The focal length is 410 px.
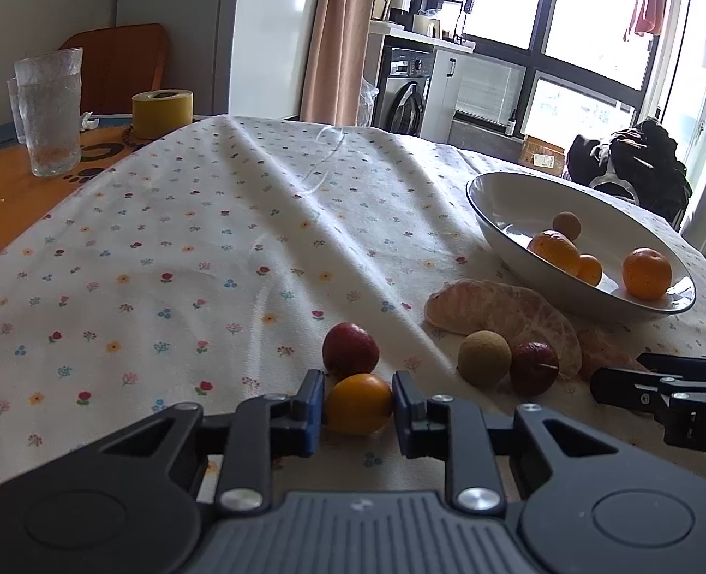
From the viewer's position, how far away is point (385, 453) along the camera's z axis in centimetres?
15.0

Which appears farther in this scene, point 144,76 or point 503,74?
point 503,74

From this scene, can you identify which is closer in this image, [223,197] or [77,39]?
[223,197]

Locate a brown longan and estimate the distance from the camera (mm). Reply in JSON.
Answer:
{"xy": [484, 358], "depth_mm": 178}

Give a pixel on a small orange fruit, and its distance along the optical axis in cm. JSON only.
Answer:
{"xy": [358, 402], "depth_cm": 13.3}

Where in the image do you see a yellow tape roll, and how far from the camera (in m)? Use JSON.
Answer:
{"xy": [163, 112], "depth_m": 0.418}

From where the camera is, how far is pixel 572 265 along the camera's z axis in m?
0.241

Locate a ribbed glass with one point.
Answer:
(49, 111)

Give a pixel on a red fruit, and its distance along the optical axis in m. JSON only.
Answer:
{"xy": [349, 349], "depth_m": 0.171}

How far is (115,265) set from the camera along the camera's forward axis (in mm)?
214

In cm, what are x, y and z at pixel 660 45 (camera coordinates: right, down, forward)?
(188.3, -148.3, 161.0)

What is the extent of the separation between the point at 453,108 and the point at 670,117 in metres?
1.482

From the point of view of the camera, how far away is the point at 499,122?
2604 millimetres

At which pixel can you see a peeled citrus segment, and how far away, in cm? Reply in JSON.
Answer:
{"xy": [501, 311], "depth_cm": 21.3}

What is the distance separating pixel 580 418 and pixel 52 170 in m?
0.479

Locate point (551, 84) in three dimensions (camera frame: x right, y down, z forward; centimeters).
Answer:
(136.4, -139.4, 229.9)

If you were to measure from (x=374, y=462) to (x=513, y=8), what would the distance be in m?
3.043

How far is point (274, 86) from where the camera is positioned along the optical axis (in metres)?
1.026

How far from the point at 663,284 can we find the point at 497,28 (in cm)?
284.1

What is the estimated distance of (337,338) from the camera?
173 millimetres

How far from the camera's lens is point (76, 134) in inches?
12.82

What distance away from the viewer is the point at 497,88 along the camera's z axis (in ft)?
8.258

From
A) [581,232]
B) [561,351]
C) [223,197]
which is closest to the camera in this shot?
[561,351]
